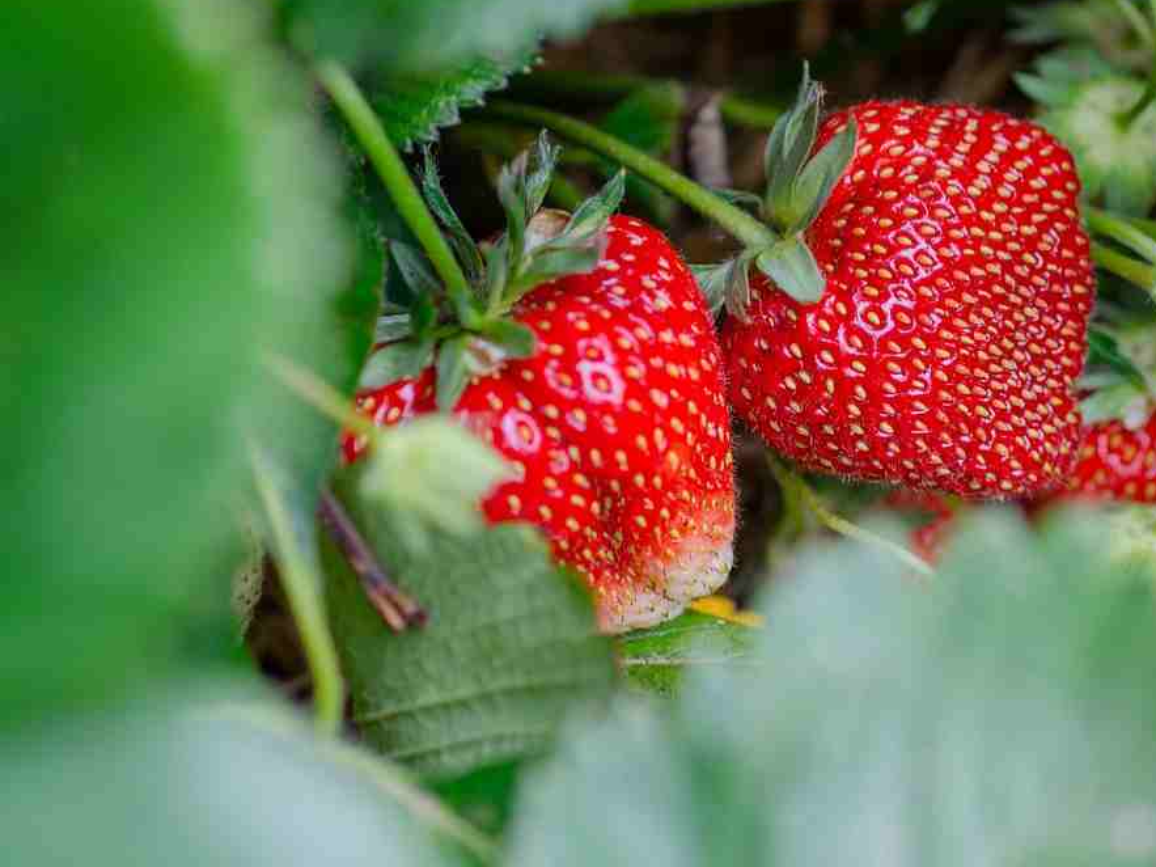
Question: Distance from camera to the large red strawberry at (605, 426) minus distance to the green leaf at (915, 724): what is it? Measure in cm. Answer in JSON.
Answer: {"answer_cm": 4.7}

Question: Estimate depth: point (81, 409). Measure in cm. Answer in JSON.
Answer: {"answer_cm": 17.4}

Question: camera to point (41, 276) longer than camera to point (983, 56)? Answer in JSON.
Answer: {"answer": false}

